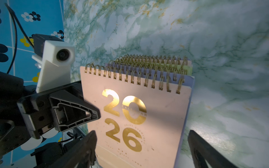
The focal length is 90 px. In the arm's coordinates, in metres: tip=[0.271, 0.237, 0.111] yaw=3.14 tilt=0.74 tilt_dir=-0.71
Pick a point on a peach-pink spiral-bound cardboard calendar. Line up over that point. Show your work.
Peach-pink spiral-bound cardboard calendar: at (164, 116)
Where the gripper would land: (151, 126)
Error right in the image ≈ 0.017 m
Error up in the image ≈ 0.016 m
Image right, in the arm's axes = (cos(yaw), sin(yaw)) = (cos(3.14), sin(3.14)) = (-1.000, 0.002)
Image up, in the arm's axes = (-sin(yaw), cos(yaw)) = (-0.002, -1.000)
Move = error right × image right + error up × image up = 0.017 × (-1.000, 0.002) + 0.016 × (-0.002, -1.000) = (-0.017, -0.016) m
New position = tip + move = (0.271, 0.237) + (-0.017, -0.016) = (0.254, 0.221) m
Length of the move = √((-0.017)² + (-0.016)²) = 0.023 m
Lined up before moving (within 0.02 m)? 0.023 ≥ 0.02, so no
